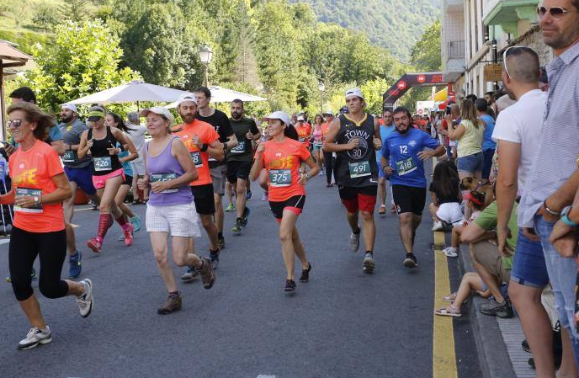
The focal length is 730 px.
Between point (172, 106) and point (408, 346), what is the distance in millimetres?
18478

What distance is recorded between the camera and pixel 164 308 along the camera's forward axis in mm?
6312

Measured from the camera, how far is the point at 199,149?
8.20 meters

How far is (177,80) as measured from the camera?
2447 inches

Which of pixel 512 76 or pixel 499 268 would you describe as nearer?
pixel 512 76

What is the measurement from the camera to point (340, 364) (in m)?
4.85

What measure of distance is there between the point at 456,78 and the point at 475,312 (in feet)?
141

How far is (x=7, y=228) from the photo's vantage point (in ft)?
41.4

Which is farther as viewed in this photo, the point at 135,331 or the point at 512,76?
the point at 135,331

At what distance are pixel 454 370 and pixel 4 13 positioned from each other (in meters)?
84.5

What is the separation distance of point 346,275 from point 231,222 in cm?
444

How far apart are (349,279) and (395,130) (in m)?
2.22

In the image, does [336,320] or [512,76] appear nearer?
[512,76]

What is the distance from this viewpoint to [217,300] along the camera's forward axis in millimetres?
6790

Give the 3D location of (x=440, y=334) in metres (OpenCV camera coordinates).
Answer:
(1.14, 1.10, 5.48)

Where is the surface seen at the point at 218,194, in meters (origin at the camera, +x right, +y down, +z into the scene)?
(-0.95, 0.08, 9.77)

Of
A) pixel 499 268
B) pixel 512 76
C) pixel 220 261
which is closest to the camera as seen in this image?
pixel 512 76

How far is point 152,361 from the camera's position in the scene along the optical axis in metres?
5.04

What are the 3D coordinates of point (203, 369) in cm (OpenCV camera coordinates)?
(-57, 119, 483)

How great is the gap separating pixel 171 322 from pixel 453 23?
4425cm

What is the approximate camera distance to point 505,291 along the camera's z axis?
5.62m

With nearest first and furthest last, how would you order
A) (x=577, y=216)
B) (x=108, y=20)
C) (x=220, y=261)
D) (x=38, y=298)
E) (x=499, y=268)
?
(x=577, y=216)
(x=499, y=268)
(x=38, y=298)
(x=220, y=261)
(x=108, y=20)

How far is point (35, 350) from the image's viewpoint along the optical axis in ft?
17.9
